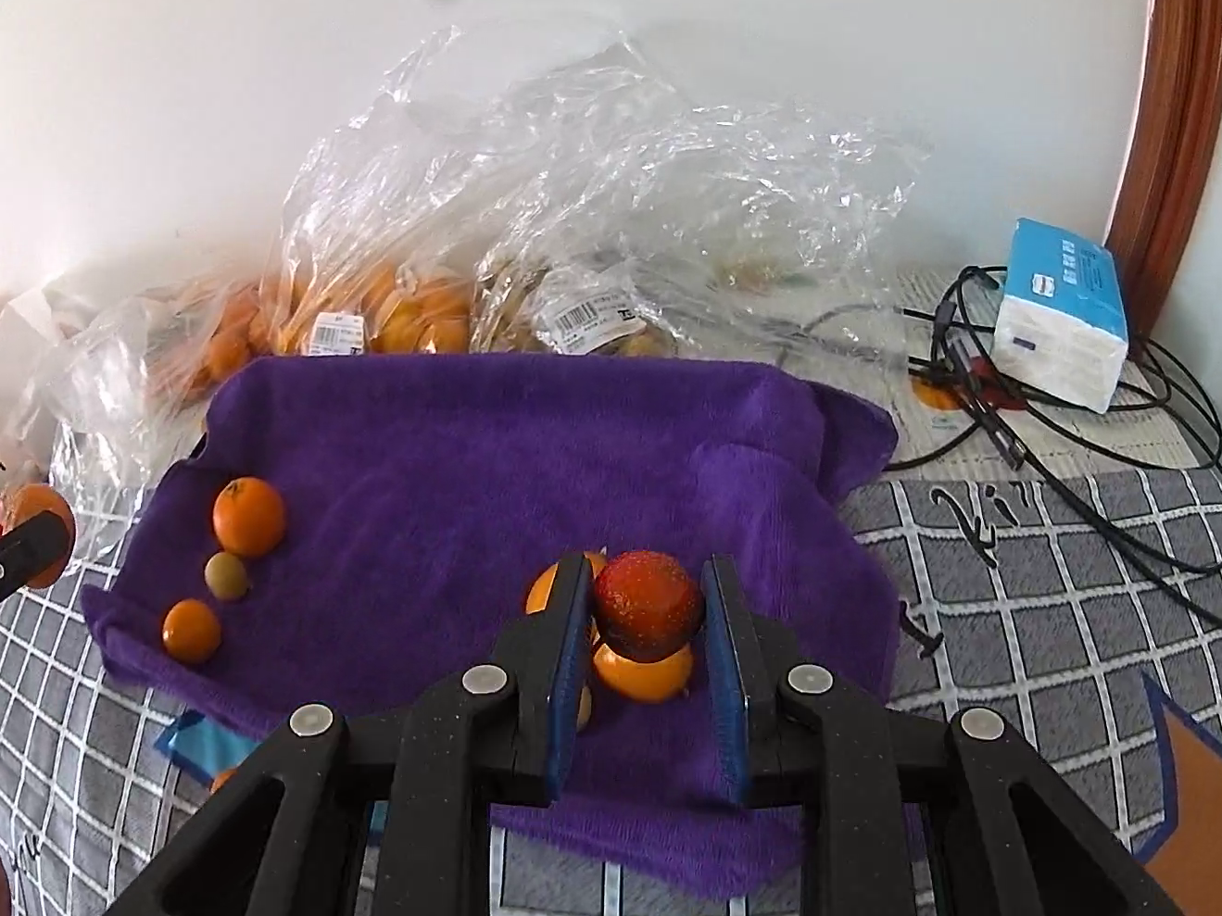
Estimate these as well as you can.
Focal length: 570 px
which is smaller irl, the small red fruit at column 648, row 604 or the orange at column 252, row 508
The small red fruit.
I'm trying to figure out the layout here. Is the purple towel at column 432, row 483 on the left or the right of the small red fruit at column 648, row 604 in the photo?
Left.
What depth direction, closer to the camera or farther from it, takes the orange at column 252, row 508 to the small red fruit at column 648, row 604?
Closer.
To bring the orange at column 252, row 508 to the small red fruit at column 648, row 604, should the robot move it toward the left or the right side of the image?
Right.
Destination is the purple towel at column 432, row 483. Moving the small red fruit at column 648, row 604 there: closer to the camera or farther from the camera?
Farther.
